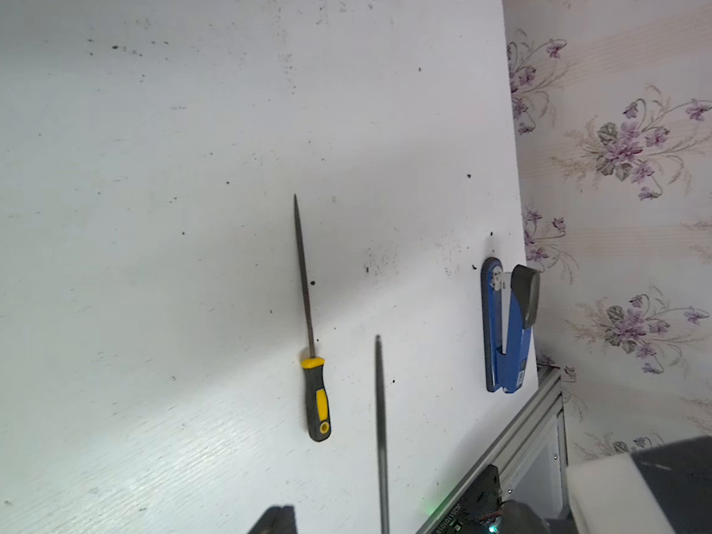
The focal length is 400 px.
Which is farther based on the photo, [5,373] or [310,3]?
[310,3]

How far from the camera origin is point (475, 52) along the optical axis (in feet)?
1.457

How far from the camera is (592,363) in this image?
1.951 ft

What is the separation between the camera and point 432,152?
405mm

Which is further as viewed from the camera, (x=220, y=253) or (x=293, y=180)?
(x=293, y=180)

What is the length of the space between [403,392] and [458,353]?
9.2 cm

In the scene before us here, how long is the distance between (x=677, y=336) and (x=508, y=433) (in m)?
0.259

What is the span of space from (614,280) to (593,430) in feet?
0.837

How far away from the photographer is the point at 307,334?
0.319 m

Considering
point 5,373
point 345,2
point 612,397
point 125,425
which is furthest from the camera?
point 612,397

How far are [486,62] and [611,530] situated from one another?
18.32 inches

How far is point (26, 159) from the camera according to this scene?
21.7cm

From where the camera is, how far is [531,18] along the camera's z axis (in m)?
0.532

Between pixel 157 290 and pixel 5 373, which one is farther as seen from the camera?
pixel 157 290

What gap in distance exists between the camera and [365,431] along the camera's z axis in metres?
0.360

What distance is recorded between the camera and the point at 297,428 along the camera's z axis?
0.315 meters

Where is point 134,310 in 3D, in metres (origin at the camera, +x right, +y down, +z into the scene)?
(-0.124, 0.024, 0.246)

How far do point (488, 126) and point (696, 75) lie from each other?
0.231 m

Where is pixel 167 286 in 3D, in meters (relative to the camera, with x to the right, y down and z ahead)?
(-0.111, 0.012, 0.256)

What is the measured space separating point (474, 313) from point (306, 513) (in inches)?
10.47

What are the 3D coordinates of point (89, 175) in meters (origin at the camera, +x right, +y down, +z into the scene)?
(-0.137, -0.043, 0.232)

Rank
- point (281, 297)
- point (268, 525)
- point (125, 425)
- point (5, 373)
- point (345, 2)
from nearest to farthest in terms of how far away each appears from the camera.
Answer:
1. point (268, 525)
2. point (5, 373)
3. point (125, 425)
4. point (281, 297)
5. point (345, 2)

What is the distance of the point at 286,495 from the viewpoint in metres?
0.311
